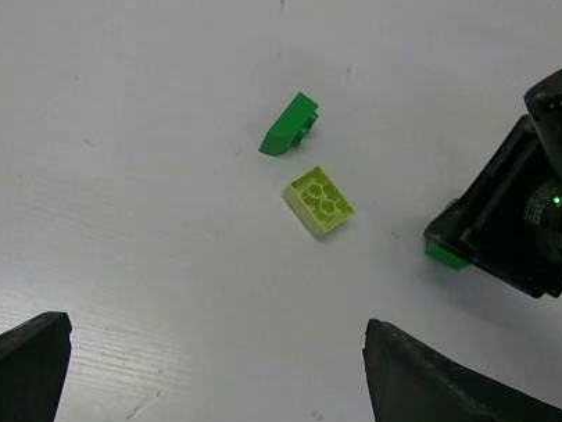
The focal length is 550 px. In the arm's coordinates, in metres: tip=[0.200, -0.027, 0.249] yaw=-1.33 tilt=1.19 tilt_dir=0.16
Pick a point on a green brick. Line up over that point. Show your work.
Green brick: at (317, 201)
Spot straight below the gripper: (156, 394)
Gap right in the picture ≈ 0.113 m
Gap up in the picture ≈ 0.146 m
Picture right, in the arm's axes = (cos(yaw), sin(yaw)) = (cos(-1.33), sin(-1.33)) = (0.238, -0.971)
Picture up, in the arm's axes = (-sin(yaw), cos(yaw)) = (0.971, 0.238)
Move = gap right · picture right + gap up · picture up = 0.113 · (0.238, -0.971) + 0.146 · (0.971, 0.238) = (0.169, -0.075) m
Target = tip + move = (0.200, -0.027) + (0.169, -0.075) = (0.369, -0.102) m
Length of the move = √(0.169² + (-0.075)²) = 0.185 m
Lined up before the move (within 0.02 m)? 0.185 ≥ 0.02, so no
